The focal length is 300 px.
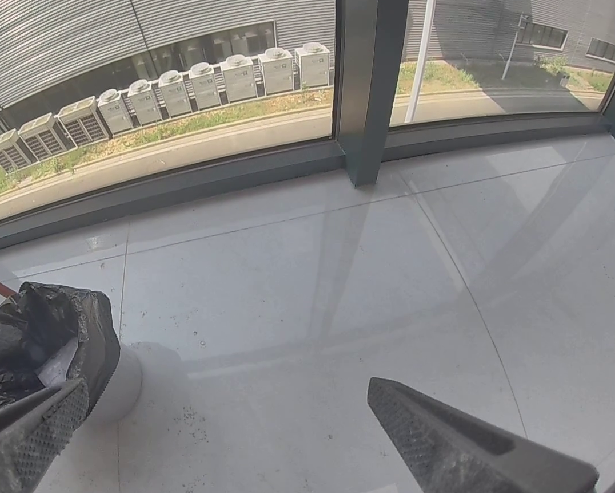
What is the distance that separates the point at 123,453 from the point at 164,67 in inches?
32.92

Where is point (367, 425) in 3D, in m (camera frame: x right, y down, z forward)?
(0.124, 0.323, 0.509)

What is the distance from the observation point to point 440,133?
0.913 m

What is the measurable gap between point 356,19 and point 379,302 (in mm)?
591

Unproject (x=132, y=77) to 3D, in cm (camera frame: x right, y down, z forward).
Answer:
(-38.1, -39.5, 54.0)

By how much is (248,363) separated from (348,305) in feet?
0.796

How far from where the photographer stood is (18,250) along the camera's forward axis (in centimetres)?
66.3

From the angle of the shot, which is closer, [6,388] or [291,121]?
[6,388]

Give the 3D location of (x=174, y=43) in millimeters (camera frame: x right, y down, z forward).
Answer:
(-266, -447, 520)

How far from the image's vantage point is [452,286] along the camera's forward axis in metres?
0.675

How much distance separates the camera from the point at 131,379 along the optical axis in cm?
47.1

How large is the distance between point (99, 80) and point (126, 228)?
1.334ft

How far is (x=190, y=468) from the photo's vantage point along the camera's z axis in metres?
0.438

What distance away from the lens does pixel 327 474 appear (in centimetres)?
45.7

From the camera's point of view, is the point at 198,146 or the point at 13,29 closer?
the point at 13,29

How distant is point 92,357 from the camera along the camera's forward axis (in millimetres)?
339

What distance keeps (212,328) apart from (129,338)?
197 millimetres

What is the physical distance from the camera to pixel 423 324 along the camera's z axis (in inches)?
24.51

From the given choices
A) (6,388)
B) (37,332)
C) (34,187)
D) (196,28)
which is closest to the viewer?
(6,388)

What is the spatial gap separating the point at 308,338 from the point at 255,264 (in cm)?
21.0

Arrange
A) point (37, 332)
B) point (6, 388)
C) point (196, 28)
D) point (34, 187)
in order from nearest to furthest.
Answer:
point (6, 388), point (37, 332), point (196, 28), point (34, 187)

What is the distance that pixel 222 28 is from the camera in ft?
1.750

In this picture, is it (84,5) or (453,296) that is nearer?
(84,5)
